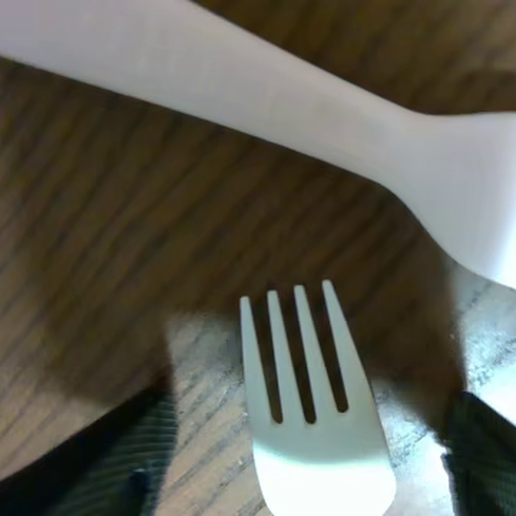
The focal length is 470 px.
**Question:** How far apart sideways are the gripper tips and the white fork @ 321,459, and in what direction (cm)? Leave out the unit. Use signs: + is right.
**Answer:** 0.3

